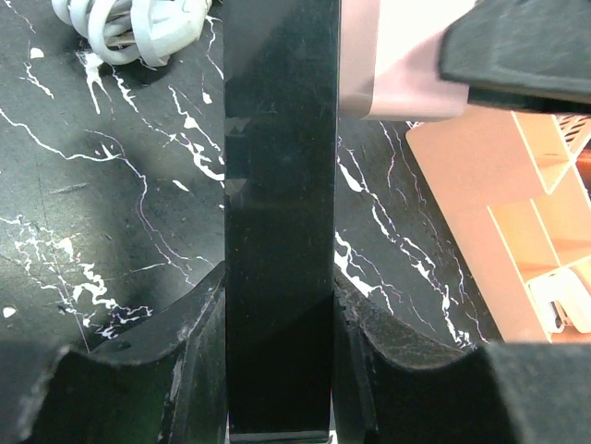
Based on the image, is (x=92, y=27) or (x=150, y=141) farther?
(x=150, y=141)

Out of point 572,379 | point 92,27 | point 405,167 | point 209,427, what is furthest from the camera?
point 405,167

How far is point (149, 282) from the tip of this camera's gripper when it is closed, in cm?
9.3

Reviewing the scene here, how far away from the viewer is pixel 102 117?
8.20 inches

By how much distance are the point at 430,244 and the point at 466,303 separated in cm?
6.8

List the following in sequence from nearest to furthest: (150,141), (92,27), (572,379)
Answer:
(572,379) < (92,27) < (150,141)

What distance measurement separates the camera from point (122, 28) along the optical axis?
0.194m

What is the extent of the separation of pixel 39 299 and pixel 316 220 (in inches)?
5.72

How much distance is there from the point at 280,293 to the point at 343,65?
0.218 ft

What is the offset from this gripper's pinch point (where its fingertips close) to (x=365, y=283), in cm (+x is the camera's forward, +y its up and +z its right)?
(14.7, -2.6, 5.7)

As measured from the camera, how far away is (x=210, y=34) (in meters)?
0.255

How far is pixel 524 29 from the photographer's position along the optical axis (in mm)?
95

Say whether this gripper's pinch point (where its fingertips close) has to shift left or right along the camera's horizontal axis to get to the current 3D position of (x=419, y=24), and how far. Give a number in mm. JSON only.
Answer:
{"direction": "right", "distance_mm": 39}

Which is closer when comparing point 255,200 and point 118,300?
point 255,200

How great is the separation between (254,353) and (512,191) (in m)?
0.271

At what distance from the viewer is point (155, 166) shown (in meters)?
0.220

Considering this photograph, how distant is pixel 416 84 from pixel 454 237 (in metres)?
0.279

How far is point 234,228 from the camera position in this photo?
0.110m

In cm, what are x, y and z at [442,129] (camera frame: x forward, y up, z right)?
(32.5, 7.4, 11.9)

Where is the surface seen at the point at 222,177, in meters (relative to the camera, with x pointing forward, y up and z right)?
(0.243, 0.027, -0.045)

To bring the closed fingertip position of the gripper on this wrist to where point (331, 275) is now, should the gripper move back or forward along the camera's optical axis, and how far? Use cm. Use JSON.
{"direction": "back", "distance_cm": 3.5}

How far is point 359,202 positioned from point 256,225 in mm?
206

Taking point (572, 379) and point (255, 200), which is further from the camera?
point (255, 200)

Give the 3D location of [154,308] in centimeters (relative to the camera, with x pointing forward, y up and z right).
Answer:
(20.7, -4.5, -7.4)

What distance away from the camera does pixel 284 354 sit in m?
0.117

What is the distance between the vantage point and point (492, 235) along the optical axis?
34.1 cm

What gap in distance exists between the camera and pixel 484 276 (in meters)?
0.366
